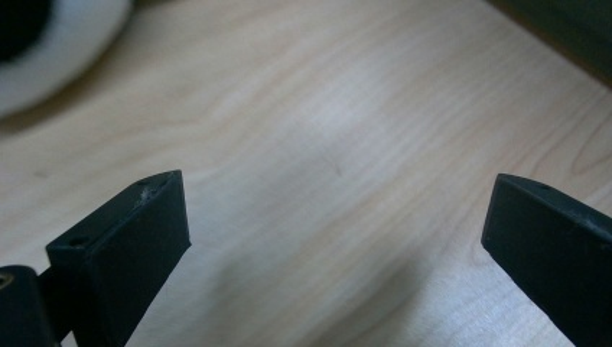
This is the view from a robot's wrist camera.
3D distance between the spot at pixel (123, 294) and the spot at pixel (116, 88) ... 0.12 m
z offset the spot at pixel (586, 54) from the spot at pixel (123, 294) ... 0.11 m
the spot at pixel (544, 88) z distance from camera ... 0.16 m
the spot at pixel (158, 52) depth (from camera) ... 0.16 m
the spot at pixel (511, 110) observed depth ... 0.15 m
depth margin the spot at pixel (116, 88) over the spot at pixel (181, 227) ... 0.06 m
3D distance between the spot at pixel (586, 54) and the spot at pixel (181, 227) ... 0.22 m
